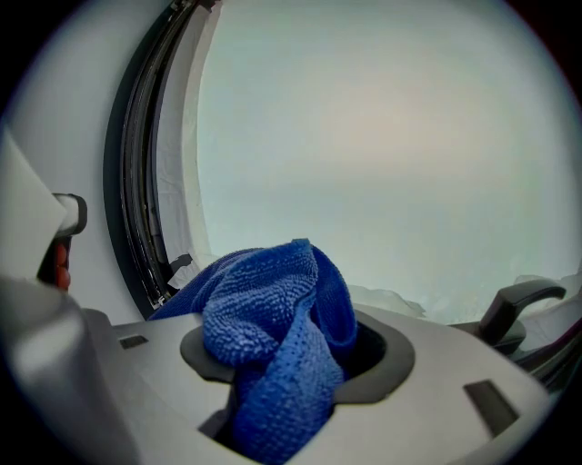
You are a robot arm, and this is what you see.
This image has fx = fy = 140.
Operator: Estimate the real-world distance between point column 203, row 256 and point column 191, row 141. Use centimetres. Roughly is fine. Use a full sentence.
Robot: The direct distance between point column 203, row 256 and point column 191, row 141 works out to 19 cm.
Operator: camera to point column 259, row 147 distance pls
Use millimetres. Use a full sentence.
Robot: The z-distance from the camera to point column 259, row 147 is 121 mm.
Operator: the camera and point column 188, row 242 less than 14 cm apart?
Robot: No
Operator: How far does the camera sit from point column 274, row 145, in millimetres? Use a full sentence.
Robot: From where the picture was taken, point column 274, row 145 is about 115 mm away.
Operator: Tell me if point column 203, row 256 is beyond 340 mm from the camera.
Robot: No
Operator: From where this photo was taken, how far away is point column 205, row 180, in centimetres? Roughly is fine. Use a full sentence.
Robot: Point column 205, row 180 appears at a camera distance of 17 cm.
